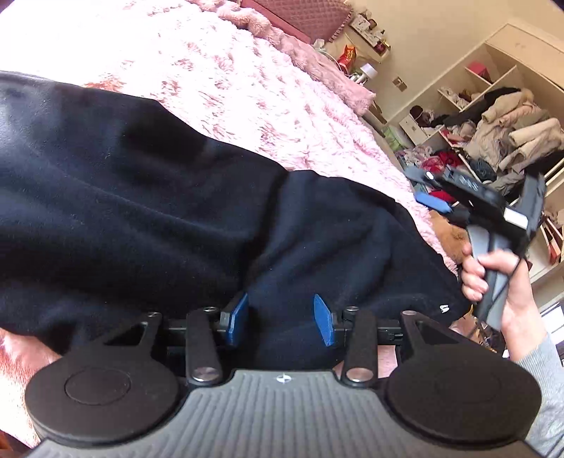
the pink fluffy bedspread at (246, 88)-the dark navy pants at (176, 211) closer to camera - The dark navy pants.
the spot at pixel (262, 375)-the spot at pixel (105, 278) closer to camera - The spot at pixel (262, 375).
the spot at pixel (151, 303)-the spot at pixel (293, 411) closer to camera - The spot at pixel (293, 411).
